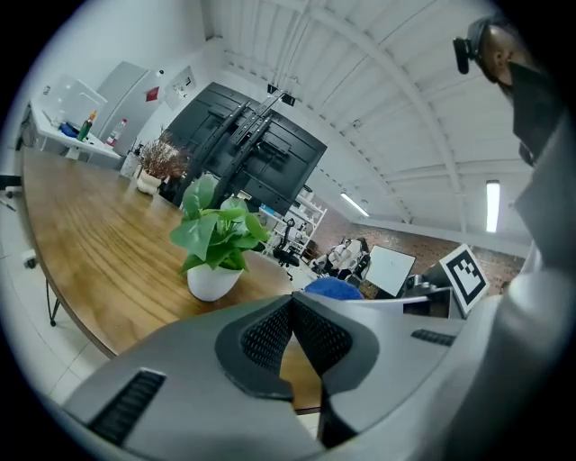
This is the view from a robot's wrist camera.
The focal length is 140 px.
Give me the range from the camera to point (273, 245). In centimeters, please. about 324.0cm
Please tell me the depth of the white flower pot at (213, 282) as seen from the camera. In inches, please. about 7.5in
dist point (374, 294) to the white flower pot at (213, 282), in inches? about 152.3in
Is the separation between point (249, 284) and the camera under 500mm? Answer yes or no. yes
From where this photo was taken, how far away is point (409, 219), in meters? about 3.019m
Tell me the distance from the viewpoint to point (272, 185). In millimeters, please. about 906mm
